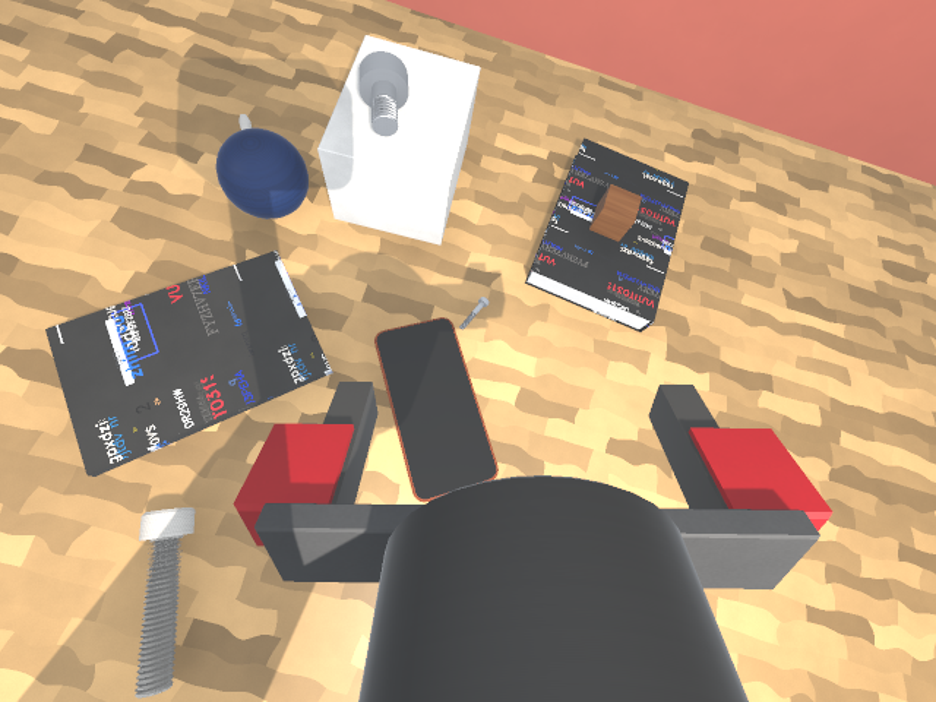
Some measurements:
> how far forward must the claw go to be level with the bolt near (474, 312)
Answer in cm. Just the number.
24.5
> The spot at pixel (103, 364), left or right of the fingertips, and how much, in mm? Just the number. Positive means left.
299
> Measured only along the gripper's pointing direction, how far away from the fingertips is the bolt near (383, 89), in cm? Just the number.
28.2
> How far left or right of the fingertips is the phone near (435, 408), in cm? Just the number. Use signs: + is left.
4.3
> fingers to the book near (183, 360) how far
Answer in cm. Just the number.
32.4
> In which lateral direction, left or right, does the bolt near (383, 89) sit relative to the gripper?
left
